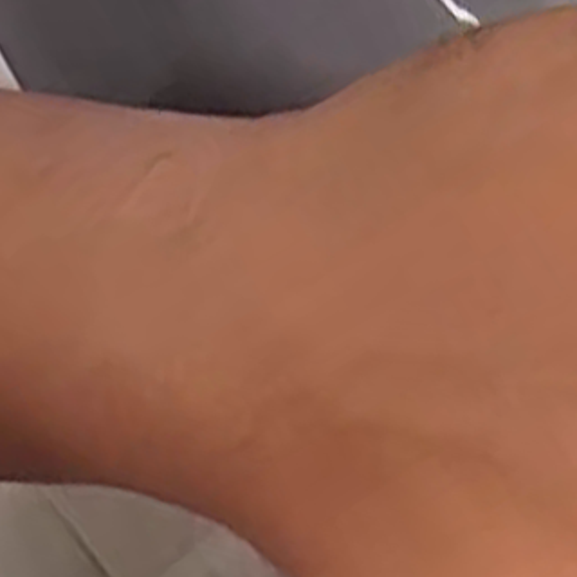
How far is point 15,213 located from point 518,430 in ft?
0.278

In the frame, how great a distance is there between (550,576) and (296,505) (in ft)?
0.128

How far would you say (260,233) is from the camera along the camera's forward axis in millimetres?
203

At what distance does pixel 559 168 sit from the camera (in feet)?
0.618

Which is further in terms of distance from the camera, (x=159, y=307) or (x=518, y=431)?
(x=159, y=307)

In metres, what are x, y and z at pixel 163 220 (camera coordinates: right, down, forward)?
(-0.019, -0.010, 0.207)

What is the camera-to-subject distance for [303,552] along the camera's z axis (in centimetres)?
20.7

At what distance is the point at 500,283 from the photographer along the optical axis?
187 mm

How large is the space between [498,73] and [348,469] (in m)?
0.062

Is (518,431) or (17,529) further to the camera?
(17,529)

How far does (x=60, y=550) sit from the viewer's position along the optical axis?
135.6cm

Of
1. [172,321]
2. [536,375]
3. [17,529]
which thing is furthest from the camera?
[17,529]

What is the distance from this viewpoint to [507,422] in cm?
18.4

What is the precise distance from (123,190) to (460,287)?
0.182ft

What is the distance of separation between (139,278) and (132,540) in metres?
1.186

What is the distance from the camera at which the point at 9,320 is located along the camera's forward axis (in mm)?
210

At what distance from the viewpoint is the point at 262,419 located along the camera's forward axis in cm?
20.0

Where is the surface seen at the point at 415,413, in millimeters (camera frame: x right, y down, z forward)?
(18, 17, 191)

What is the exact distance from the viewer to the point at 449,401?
188 millimetres

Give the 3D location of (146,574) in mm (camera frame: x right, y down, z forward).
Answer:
(-138, 279, 1353)

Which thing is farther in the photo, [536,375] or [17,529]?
[17,529]

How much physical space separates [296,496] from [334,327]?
0.027 m

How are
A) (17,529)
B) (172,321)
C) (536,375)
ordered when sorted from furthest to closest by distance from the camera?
(17,529) > (172,321) > (536,375)
